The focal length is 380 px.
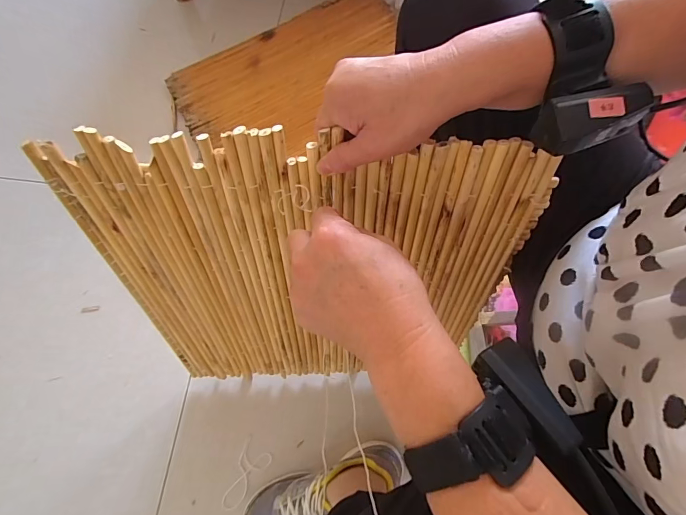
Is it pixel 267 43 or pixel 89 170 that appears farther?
pixel 267 43

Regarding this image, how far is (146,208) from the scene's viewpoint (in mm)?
354

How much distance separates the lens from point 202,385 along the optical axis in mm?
681

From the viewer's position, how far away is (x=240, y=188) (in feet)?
1.089

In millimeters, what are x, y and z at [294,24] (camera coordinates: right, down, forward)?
(-121, -584, 946)

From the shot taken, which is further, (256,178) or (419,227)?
(419,227)

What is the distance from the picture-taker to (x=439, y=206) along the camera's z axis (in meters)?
0.348

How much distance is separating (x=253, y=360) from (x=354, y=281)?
448 millimetres

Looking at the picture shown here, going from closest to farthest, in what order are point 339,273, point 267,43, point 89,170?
1. point 339,273
2. point 89,170
3. point 267,43

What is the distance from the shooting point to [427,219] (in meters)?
0.361

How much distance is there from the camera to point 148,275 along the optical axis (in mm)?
436

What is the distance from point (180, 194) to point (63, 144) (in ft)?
2.371

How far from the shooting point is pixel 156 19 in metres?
0.979

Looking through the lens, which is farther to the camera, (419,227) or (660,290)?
(419,227)

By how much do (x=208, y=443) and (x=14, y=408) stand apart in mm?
358

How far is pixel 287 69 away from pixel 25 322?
2.536 feet

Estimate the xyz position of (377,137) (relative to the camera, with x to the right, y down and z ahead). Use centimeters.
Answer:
(2.4, -8.3, 26.3)

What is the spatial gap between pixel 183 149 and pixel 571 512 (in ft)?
1.148

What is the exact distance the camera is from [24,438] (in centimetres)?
65.6

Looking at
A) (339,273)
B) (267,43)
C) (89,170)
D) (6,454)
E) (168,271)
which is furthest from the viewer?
(267,43)

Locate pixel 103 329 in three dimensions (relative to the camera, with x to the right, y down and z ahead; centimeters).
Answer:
(-45.3, 13.7, 71.4)

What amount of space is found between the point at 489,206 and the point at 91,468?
750 mm

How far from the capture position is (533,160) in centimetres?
30.8
